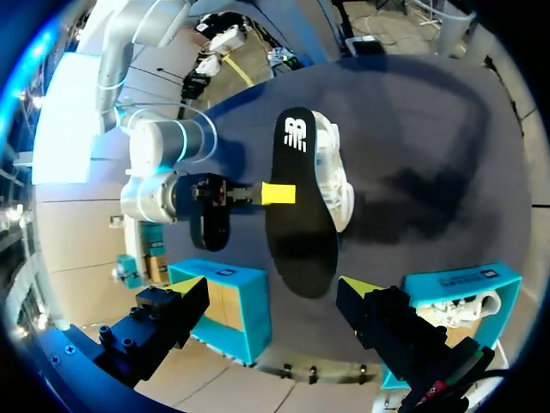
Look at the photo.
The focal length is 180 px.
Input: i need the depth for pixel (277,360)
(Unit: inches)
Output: Its depth is about 57.1 inches.
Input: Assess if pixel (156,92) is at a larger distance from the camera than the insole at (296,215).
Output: Yes
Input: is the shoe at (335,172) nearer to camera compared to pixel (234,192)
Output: No
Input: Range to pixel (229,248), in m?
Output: It's 0.617 metres away.
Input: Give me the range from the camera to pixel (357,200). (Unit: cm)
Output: The depth is 41.3 centimetres.
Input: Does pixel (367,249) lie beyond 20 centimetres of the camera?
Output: Yes
